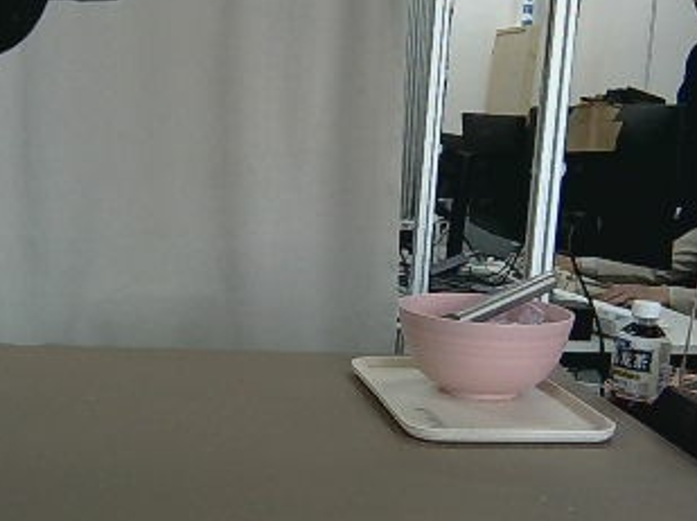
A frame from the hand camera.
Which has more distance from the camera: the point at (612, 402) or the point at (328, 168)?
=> point at (328, 168)
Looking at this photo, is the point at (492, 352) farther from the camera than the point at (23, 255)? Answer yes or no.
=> No.
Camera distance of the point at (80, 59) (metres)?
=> 1.85
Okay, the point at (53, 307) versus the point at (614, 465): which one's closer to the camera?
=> point at (614, 465)
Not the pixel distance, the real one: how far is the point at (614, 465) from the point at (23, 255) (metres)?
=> 1.23
